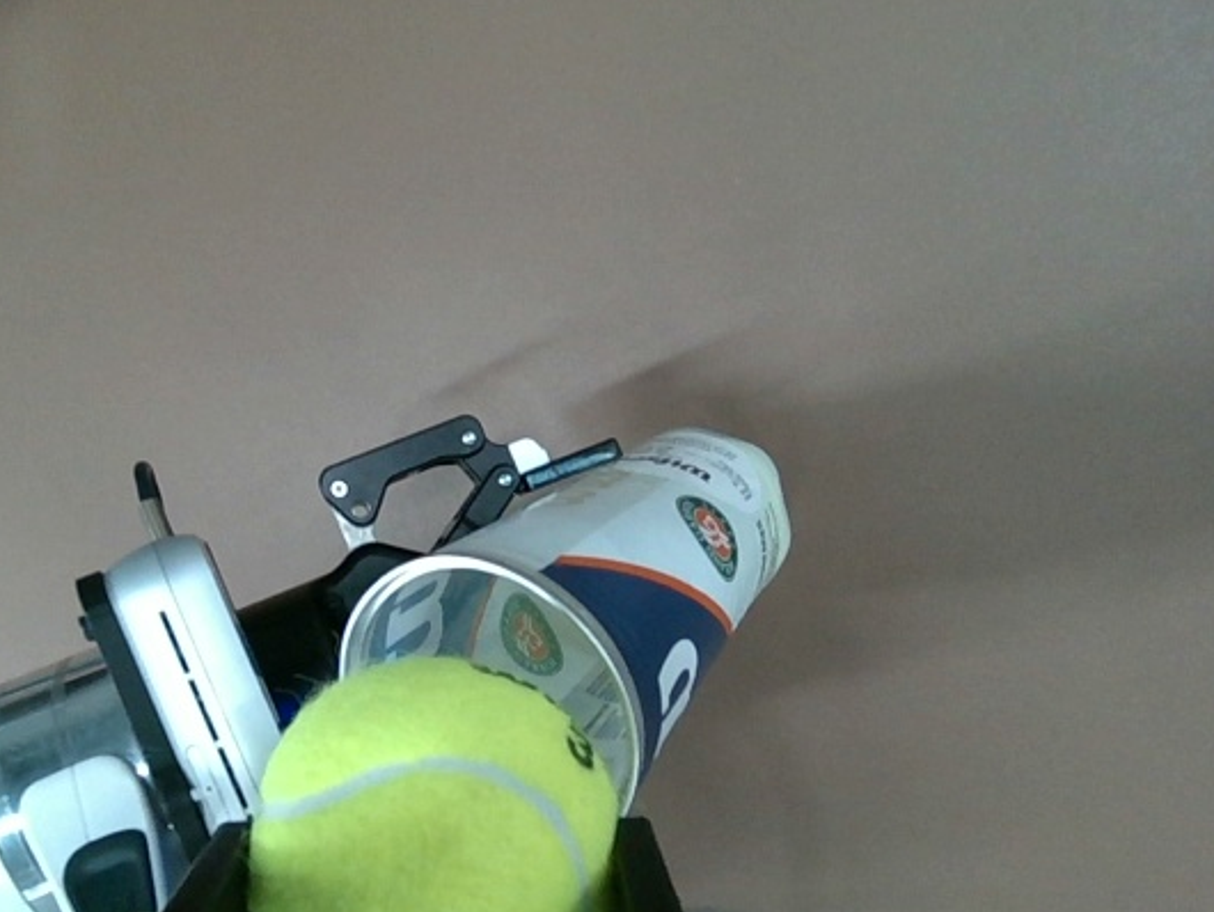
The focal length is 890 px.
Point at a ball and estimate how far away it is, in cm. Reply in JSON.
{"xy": [431, 897], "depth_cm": 12.7}
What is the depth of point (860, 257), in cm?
32.6
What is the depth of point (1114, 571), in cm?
31.2
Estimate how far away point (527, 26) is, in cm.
36.1
